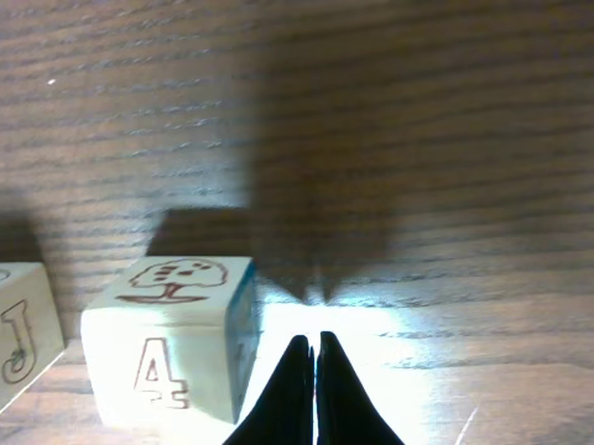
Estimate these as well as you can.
Query: Length of the straight line joining the surface at <348, 57> and the surface at <415, 200>? Tell me briefly.
Result: Roughly 38 millimeters.
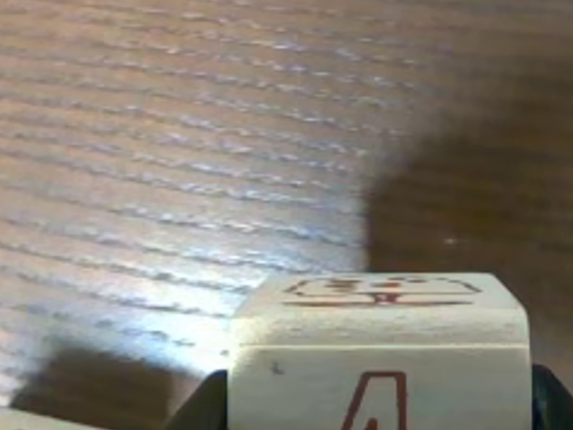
Query: Length of the straight line joining the surface at <250, 85> and the surface at <550, 233>? Tell me briefly.
Result: Roughly 56 millimeters.
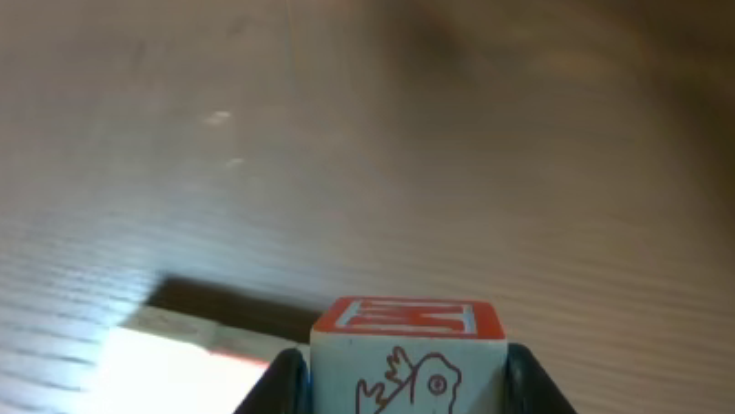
Query: Length of the straight line joining the surface at <403, 55> and the surface at <292, 59>? Tell me briefly.
Result: Roughly 46 millimeters.
